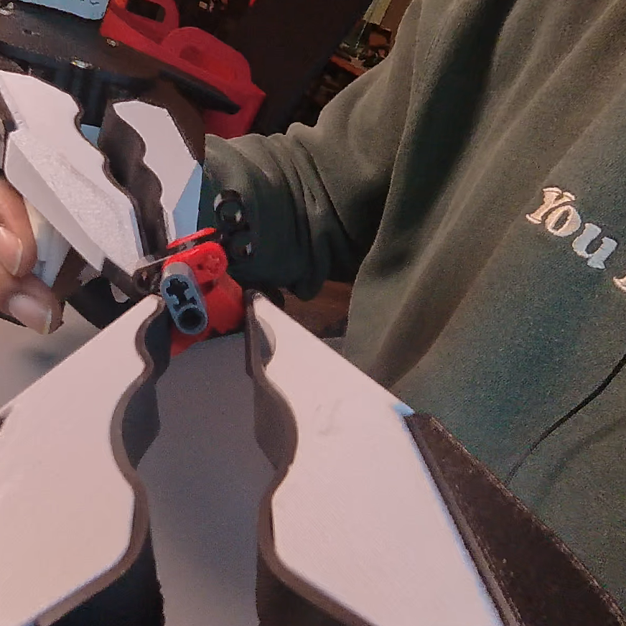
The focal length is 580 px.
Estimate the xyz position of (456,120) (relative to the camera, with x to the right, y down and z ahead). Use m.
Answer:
(0.076, -0.107, 0.360)

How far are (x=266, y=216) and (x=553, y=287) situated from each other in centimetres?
21.7

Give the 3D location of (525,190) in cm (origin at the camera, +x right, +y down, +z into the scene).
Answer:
(9.0, -5.3, 28.5)

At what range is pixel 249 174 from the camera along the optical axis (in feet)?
1.262

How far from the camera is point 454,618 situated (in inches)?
2.62

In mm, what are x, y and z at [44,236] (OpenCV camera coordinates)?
(-86, -24, 173)

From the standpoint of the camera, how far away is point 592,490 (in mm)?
211

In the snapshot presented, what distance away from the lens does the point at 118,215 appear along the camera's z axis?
0.493ft

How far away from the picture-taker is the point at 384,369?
1.062ft

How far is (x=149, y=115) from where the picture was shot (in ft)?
0.689

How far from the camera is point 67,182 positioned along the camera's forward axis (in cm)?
15.4

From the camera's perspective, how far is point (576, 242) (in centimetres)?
23.7

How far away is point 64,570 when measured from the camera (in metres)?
0.064
